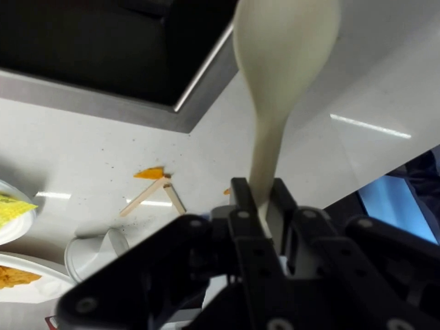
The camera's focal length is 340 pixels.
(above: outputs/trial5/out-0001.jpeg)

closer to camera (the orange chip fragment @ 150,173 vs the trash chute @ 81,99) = trash chute
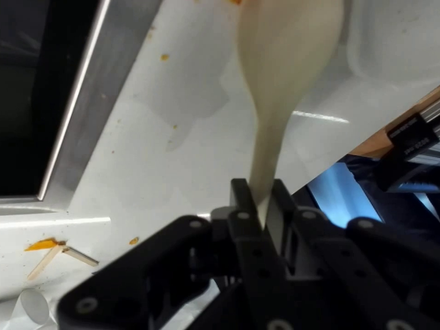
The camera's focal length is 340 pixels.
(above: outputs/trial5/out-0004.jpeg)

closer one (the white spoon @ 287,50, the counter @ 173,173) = white spoon
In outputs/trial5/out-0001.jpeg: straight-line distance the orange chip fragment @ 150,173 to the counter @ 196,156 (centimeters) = 3.7
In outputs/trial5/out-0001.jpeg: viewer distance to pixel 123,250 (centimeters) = 31.2
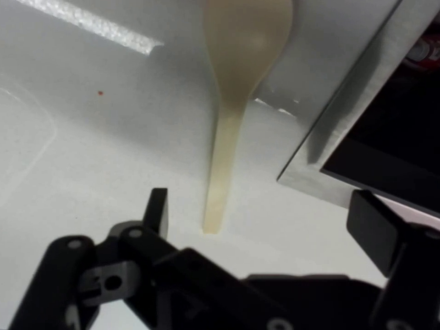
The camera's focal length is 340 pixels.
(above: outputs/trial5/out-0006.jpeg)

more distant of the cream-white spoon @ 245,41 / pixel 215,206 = pixel 215,206
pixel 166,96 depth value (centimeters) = 16.7
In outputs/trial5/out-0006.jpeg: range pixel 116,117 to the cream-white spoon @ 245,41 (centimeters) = 7.5
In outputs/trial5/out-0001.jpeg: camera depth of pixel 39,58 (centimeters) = 14.3
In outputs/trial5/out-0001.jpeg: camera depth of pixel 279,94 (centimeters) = 14.3
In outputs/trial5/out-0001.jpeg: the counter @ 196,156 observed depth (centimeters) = 23.1
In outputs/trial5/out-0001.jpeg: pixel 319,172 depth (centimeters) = 28.7
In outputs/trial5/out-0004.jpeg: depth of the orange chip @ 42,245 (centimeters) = 23.4
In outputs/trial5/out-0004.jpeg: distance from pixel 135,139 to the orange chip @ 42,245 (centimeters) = 12.9
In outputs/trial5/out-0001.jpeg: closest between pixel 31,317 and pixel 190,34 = pixel 190,34
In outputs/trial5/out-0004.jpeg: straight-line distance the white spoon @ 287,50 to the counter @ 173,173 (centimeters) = 10.8
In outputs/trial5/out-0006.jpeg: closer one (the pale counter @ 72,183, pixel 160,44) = pixel 160,44
